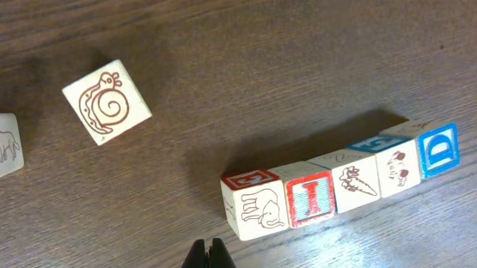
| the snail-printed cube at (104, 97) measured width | 3.0 cm |
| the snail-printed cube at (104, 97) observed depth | 13.0 cm |
